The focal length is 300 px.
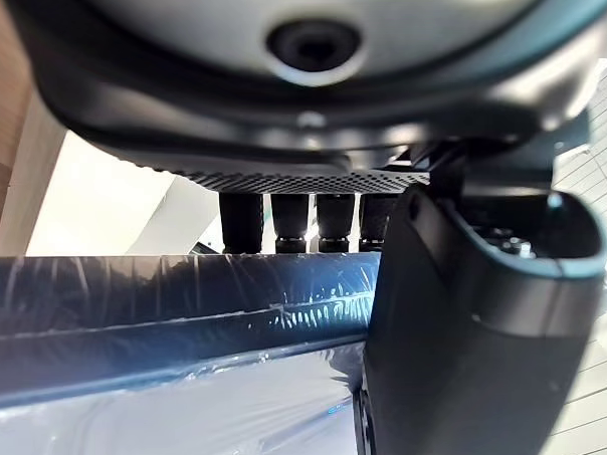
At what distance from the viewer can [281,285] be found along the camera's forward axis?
0.10 m

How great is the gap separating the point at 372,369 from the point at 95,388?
0.07 metres

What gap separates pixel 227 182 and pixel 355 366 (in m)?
0.07

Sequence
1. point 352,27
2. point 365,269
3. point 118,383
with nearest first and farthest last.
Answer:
point 352,27
point 118,383
point 365,269

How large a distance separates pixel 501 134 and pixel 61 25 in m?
0.07

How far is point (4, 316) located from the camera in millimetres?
71

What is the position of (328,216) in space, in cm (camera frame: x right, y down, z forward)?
(1.1, -0.5, 13.7)

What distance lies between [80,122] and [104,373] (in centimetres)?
5.5

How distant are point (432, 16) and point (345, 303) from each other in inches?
3.05

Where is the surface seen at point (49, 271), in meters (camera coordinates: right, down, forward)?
(-0.065, 0.011, 0.079)

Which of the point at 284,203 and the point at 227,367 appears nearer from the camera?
the point at 227,367

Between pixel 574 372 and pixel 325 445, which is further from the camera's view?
pixel 325 445

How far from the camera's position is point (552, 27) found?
3.9 cm

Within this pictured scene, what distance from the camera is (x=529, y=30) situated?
39 mm

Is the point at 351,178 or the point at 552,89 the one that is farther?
the point at 351,178

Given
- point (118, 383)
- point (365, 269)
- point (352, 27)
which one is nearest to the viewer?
point (352, 27)

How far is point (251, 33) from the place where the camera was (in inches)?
1.61

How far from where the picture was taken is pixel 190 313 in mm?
83

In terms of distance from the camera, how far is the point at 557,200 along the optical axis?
5.1cm

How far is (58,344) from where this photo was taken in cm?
7.1

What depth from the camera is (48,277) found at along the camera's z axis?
78mm

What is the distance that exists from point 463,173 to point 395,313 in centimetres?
3.3

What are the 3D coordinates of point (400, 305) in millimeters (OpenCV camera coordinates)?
(21, 17, 64)
